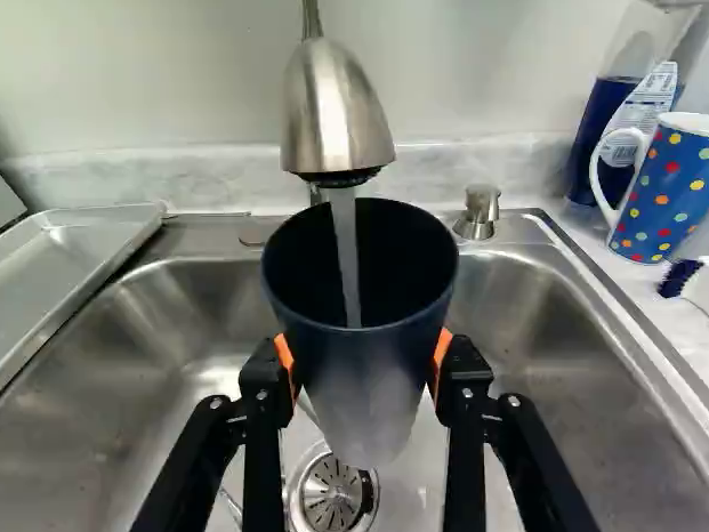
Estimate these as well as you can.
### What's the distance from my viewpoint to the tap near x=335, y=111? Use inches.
Looks like 4.5 inches.

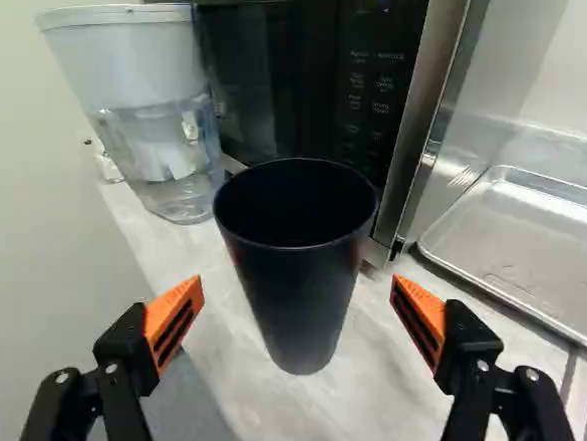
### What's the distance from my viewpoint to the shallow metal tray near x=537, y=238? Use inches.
Looks like 12.5 inches.

